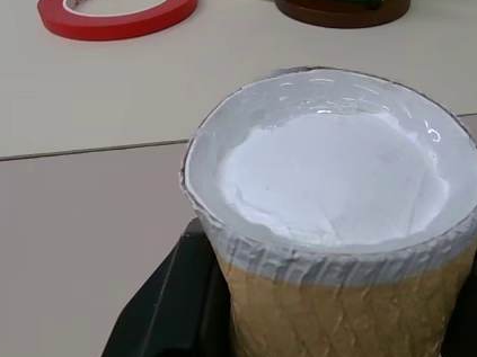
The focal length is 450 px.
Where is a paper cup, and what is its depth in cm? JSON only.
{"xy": [337, 187], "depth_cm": 6.8}
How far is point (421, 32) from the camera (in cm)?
30.4
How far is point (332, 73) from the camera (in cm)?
8.5
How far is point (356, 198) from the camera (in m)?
0.067
